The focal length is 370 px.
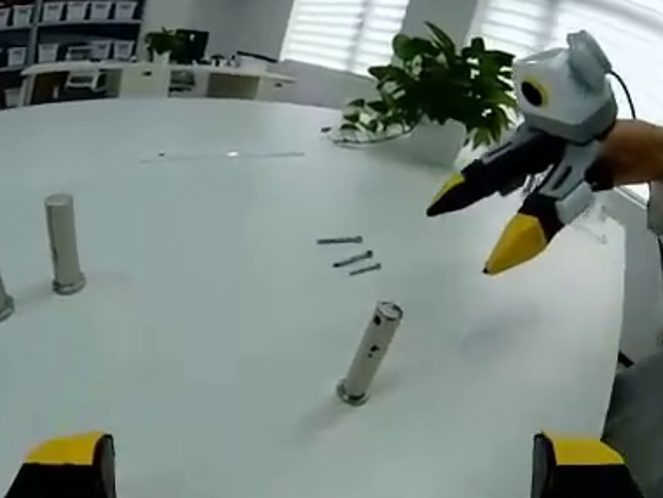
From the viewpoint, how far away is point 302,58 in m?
3.692

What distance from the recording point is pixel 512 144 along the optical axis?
0.280 metres

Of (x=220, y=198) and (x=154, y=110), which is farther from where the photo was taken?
(x=154, y=110)

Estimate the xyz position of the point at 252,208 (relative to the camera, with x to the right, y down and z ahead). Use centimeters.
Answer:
(-8.4, -4.3, 38.7)

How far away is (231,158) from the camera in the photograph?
1.731 ft

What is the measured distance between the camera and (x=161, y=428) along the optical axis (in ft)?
0.481

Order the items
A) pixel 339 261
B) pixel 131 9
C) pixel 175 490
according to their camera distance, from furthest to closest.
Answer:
pixel 131 9 → pixel 339 261 → pixel 175 490

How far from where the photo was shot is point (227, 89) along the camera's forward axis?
134.91 inches

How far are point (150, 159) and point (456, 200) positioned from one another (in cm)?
39.5

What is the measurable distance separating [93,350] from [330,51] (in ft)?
12.564

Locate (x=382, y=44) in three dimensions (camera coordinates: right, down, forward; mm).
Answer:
(474, -1841, 2942)

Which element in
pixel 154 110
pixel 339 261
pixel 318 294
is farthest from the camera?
pixel 154 110

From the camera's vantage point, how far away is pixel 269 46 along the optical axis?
4058 mm

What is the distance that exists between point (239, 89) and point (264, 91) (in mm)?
357

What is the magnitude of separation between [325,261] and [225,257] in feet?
0.287

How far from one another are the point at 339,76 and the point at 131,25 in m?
2.987

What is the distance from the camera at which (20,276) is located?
0.647 feet

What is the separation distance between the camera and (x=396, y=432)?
183 millimetres

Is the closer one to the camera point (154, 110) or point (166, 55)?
point (154, 110)

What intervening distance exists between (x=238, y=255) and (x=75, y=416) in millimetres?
187

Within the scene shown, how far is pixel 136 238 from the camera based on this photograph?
28.1 centimetres

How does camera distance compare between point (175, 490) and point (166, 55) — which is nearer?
point (175, 490)

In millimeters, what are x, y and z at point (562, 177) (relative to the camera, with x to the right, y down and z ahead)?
(166, -54, 225)
